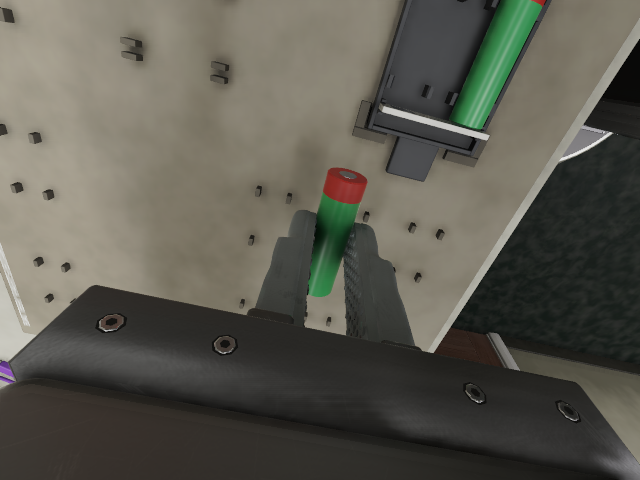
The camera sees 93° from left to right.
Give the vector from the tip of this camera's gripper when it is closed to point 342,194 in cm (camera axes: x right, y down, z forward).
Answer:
(0.4, -1.7, -2.2)

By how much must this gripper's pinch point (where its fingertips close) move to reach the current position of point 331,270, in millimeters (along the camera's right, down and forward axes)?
(1, 18, 0)

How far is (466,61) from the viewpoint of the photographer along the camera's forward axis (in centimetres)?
16.4

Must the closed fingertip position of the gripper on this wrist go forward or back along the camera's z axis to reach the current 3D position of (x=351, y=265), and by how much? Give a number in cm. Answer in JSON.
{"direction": "back", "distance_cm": 2.2}

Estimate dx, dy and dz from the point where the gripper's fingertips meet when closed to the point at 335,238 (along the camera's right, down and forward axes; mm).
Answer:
(2, 2, -10)

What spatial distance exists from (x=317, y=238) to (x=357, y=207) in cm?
2.4

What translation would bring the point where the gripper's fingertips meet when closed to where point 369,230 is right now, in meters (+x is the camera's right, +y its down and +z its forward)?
(0.018, -0.002, -0.010)

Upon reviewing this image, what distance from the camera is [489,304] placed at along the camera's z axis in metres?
1.374

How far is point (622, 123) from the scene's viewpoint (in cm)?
57.6

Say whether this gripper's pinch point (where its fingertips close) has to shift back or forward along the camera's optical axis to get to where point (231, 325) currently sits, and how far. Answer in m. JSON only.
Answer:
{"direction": "back", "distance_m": 0.091}

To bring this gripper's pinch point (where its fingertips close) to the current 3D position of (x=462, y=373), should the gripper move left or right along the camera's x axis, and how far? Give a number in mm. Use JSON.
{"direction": "right", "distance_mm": 25}

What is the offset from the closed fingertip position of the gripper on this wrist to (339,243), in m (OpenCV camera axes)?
(0.004, 0.005, -0.008)

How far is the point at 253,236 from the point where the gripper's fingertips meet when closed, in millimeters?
92

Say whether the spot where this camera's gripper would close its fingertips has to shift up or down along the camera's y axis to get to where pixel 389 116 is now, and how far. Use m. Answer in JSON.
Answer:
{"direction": "up", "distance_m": 0.070}

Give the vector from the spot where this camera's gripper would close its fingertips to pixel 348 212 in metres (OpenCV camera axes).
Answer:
(0.007, -0.009, -0.017)

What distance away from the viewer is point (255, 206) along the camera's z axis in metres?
0.216

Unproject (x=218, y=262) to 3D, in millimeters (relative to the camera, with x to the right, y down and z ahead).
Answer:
(-80, 18, 242)

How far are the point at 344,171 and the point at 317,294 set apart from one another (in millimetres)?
64

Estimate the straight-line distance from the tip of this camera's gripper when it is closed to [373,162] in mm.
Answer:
71

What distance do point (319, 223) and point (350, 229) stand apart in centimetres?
1.5
